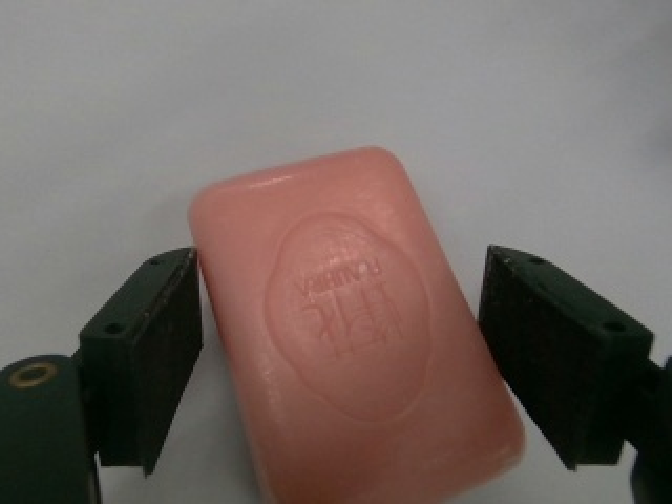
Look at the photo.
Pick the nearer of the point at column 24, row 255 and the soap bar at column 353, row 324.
The soap bar at column 353, row 324
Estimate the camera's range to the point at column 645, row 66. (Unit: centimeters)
16.8 centimeters
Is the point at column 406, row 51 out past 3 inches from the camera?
Yes
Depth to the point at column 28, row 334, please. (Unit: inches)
4.3 inches
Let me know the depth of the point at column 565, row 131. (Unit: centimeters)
15.4 centimeters
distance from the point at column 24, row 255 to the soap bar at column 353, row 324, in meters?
0.091 meters
